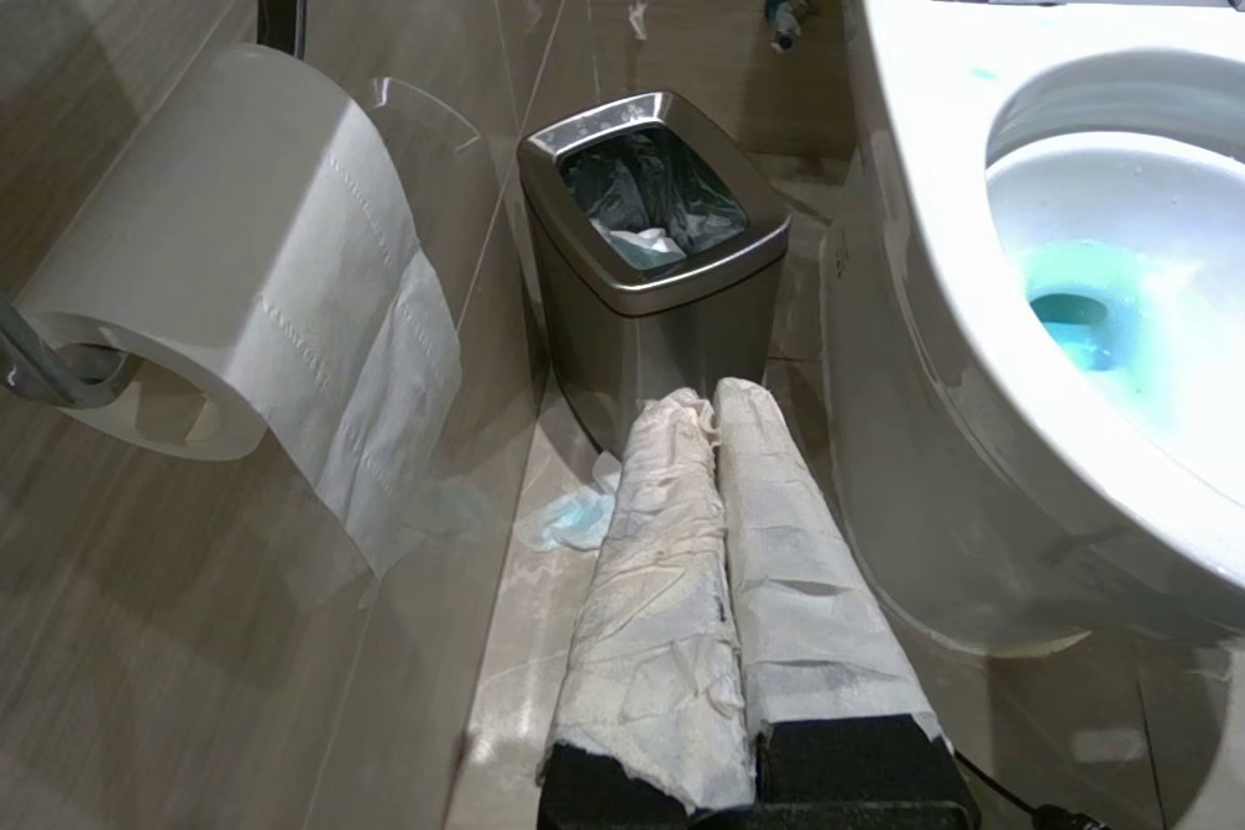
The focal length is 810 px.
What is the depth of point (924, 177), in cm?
49.7
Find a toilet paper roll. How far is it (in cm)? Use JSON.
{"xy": [236, 264], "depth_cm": 20.3}
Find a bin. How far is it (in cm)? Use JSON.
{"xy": [654, 301], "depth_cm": 62.7}
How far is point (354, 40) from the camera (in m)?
0.418
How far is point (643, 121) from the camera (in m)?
0.741
